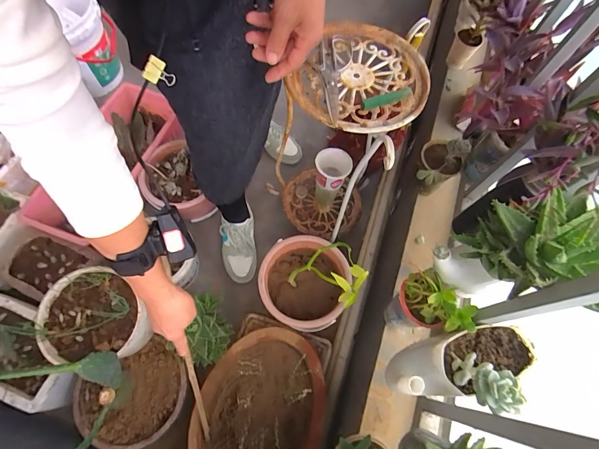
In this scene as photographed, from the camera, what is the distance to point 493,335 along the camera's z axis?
1.550ft

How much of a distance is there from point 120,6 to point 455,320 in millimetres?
617

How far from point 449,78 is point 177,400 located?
3.457ft

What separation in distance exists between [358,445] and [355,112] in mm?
521

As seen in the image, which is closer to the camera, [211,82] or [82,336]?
[211,82]

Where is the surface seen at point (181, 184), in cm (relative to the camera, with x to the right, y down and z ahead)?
(-32.7, -11.0, 93.2)

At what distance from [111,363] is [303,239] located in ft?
1.502

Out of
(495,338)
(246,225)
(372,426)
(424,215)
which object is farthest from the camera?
(246,225)

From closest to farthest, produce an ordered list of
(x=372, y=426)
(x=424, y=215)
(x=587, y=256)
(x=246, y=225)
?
(x=587, y=256) → (x=372, y=426) → (x=424, y=215) → (x=246, y=225)

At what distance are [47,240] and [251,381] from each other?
655 mm

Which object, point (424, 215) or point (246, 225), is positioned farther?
point (246, 225)

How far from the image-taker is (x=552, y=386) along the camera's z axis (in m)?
0.424

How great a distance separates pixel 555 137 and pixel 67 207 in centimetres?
55.5

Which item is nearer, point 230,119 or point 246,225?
point 230,119

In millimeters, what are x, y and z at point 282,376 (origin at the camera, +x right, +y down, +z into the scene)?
(-38, 343, 763)

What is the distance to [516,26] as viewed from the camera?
0.651m

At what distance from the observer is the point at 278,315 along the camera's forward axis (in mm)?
750

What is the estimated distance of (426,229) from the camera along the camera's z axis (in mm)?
781

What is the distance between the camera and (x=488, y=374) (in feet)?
1.288

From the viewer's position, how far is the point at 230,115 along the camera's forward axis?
567mm

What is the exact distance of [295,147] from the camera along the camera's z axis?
42.35 inches

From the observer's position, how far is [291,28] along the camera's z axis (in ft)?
1.238

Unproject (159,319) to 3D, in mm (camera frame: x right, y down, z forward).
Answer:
(-194, 132, 470)
